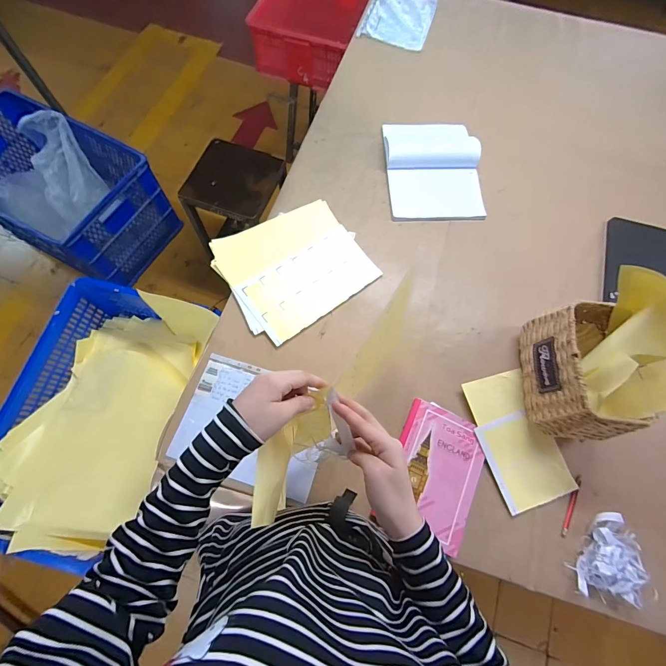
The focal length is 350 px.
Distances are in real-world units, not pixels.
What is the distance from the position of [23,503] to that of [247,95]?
2.062 metres

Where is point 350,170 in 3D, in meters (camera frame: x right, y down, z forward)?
(0.048, -0.441, 0.939)

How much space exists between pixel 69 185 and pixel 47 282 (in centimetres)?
44.9

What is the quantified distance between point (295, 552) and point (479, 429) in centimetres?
51.6

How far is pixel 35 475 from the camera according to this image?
30.09 inches

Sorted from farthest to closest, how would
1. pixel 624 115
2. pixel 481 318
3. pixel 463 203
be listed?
1. pixel 624 115
2. pixel 463 203
3. pixel 481 318

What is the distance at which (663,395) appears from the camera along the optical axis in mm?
572

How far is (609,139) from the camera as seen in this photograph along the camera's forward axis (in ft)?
3.503

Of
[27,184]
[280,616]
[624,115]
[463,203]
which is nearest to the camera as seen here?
[280,616]

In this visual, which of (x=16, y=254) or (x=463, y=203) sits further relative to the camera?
(x=16, y=254)

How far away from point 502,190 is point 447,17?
0.679 meters

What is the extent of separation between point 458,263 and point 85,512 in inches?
40.26

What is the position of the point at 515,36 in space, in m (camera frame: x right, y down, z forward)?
(0.596, -0.970, 1.127)

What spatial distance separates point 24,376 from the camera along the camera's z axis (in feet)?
2.579

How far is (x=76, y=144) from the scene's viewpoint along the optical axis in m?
1.306

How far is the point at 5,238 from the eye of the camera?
1507 millimetres

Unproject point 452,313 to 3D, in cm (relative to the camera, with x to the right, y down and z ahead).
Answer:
(28.1, -4.6, 81.0)

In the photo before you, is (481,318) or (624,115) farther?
(624,115)

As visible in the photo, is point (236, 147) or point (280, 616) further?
point (236, 147)

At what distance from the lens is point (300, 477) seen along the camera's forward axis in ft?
2.226

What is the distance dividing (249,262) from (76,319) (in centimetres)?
47.7

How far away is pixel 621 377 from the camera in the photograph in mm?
577

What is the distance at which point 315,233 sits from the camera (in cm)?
86.0
